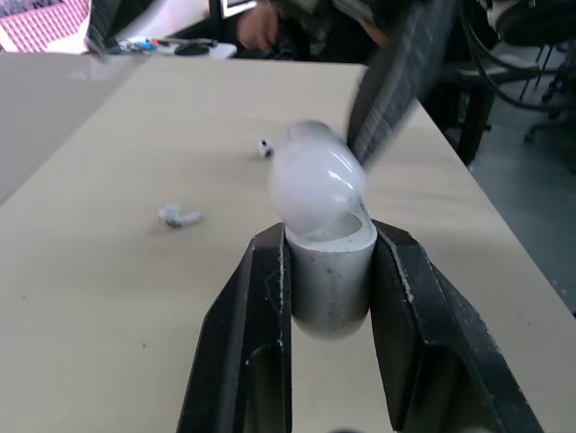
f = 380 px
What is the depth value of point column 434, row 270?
2.8 in.
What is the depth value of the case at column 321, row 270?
3.0 in.
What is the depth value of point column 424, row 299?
2.5 in.
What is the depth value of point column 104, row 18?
3.9 in.
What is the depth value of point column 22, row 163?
13.0 in.
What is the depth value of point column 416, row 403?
2.6 in.
